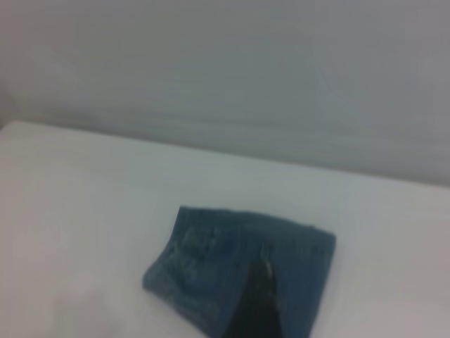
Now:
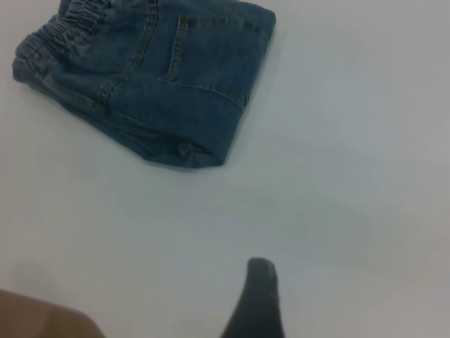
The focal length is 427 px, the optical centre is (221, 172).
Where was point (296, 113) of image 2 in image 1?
[358, 322]
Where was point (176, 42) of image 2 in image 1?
[261, 266]
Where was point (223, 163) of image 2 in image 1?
out of view
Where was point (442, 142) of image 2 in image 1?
out of view
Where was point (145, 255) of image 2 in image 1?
out of view
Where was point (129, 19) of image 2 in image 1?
[226, 245]
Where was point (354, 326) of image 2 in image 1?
out of view
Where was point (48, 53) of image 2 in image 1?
[170, 277]
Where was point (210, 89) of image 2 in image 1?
[289, 307]
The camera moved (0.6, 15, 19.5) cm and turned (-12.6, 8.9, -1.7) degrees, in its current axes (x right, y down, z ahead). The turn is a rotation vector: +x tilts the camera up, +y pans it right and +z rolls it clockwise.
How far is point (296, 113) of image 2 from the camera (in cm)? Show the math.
Match in image 1: (358, 322)
Lens distortion: small
With the camera's turn undone = (358, 322) rotated by (12.6, -8.9, 1.7) degrees = (280, 222)
Shift in y = 222 - 113 = 109 px
Pixels from centre = 222 - 172 = 50 px
Depth = (focal length * move down - pixels from centre * move ahead) / shift = (427 * 15 - 50 * 19.5) / 109 = (6405 - 975) / 109 = 5430 / 109 = 49.8 cm
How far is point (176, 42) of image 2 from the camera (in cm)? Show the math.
Match in image 1: (261, 266)
Lens distortion: small
With the camera's turn undone = (261, 266) rotated by (12.6, -8.9, 1.7) degrees = (193, 170)
Shift in y = 170 - 42 = 128 px
Pixels from centre = 170 - 172 = -2 px
Depth = (focal length * move down - pixels from centre * move ahead) / shift = (427 * 15 - (-2) * 19.5) / 128 = (6405 - (-39)) / 128 = 6444 / 128 = 50.3 cm
